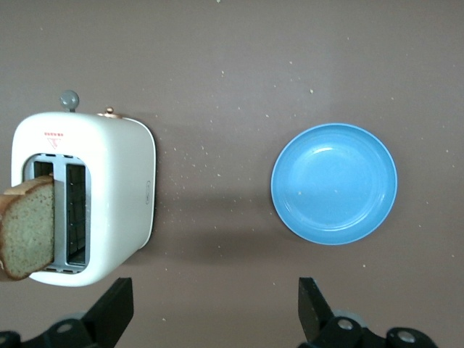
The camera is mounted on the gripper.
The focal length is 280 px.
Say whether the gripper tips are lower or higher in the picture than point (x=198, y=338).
higher
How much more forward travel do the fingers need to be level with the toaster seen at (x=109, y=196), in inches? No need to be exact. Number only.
7
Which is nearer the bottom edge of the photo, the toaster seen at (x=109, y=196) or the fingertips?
the fingertips
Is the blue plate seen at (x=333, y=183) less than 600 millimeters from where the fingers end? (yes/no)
yes
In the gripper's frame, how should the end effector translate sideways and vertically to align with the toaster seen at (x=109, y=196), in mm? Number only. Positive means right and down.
(-143, -23)
